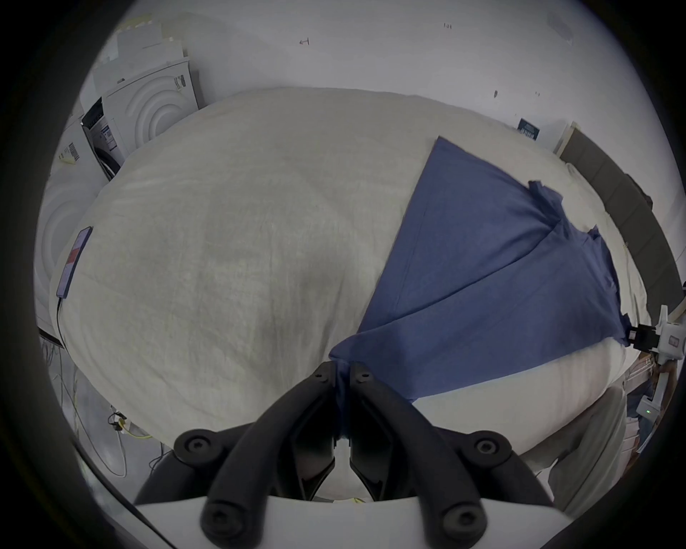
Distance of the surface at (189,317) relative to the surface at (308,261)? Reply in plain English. About 12cm.
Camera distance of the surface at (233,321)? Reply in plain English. 14cm.
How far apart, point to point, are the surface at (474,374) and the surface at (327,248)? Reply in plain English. Around 17cm, point to point.
